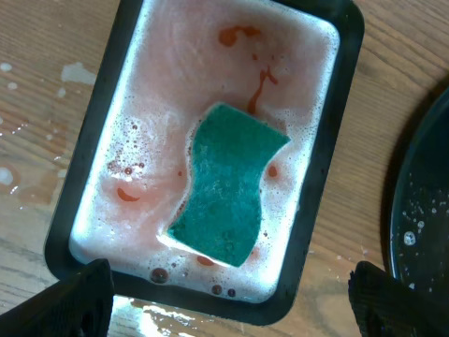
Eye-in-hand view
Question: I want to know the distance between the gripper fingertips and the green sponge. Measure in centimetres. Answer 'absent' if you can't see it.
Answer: Approx. 15.1 cm

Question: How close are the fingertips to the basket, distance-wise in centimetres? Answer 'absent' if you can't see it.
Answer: absent

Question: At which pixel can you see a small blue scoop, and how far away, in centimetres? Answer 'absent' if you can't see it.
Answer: absent

